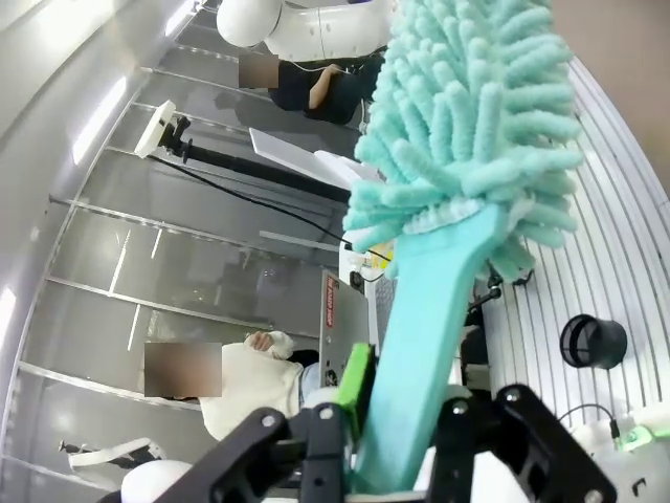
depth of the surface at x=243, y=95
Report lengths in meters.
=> 3.446
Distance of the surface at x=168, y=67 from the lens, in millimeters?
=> 3195
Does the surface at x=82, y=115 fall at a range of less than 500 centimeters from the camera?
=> yep
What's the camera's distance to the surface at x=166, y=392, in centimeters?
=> 128.7
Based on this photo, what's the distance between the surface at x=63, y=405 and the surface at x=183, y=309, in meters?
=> 1.060
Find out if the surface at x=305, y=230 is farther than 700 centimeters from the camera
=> nope
